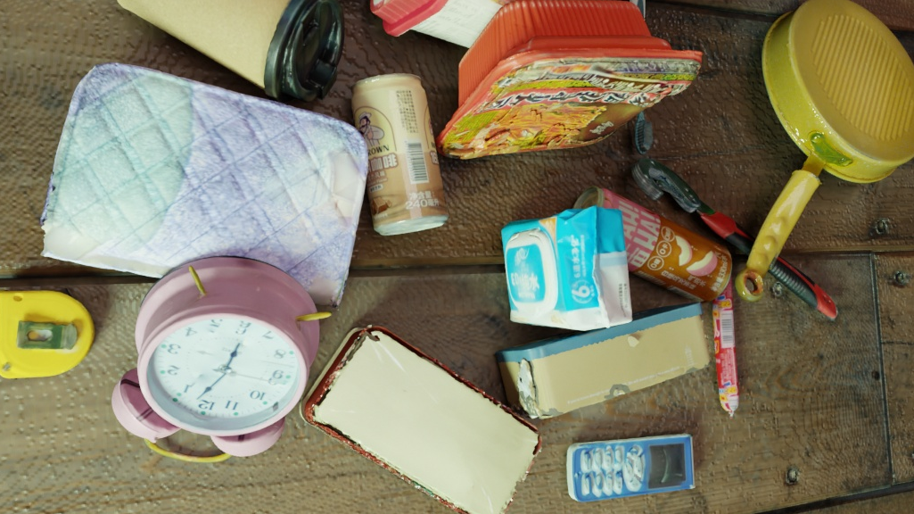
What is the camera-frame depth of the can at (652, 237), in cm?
72.7
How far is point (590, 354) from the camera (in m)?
0.655
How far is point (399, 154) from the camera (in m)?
0.607
